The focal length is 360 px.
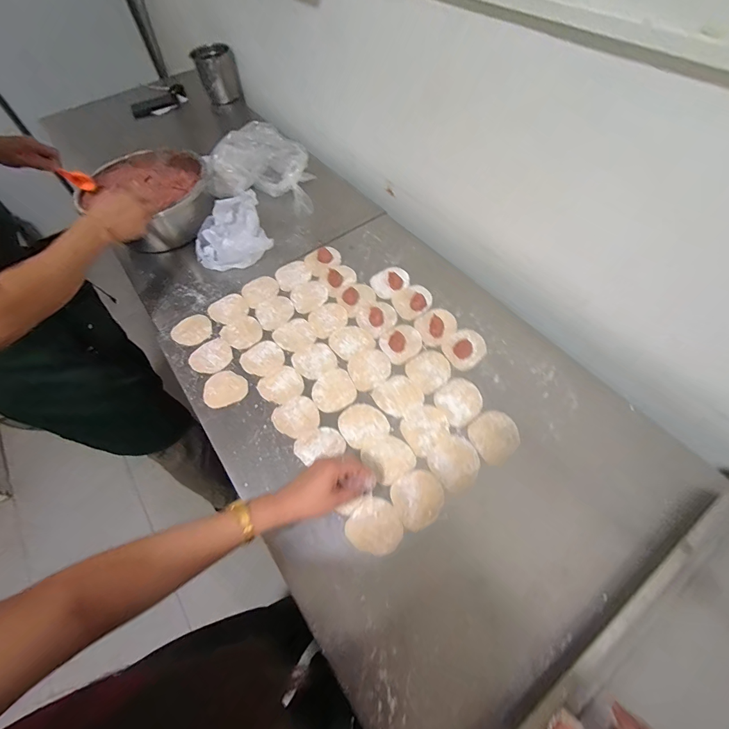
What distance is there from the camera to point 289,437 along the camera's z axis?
0.610m

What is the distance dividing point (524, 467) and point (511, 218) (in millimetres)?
575

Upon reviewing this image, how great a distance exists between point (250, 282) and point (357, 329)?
27.1 cm

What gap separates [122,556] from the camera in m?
0.340

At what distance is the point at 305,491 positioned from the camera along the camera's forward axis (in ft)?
1.500

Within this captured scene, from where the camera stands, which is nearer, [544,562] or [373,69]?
[544,562]

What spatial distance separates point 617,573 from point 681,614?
87 mm

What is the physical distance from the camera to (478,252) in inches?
35.07

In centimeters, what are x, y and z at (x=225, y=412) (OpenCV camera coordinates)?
(-24.6, 8.4, 63.9)

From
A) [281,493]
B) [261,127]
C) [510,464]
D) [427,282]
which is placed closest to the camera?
[281,493]

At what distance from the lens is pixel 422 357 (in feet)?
2.228

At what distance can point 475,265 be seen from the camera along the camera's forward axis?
90.0 cm

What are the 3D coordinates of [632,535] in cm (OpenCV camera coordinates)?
(36.7, 23.4, 49.6)

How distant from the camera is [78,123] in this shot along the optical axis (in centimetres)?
116.0

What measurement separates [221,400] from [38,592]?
0.378 meters

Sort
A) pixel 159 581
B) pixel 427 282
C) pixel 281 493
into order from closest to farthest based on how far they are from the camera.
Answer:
pixel 159 581 → pixel 281 493 → pixel 427 282

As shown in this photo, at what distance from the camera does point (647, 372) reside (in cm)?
69.9

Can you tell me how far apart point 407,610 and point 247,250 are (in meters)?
0.745

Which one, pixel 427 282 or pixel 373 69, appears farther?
pixel 373 69

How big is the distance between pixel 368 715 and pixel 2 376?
771mm

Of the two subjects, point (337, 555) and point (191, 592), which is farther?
point (191, 592)

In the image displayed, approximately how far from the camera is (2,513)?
1.349 m

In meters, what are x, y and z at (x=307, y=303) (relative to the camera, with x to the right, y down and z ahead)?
(-0.120, -0.129, 0.764)
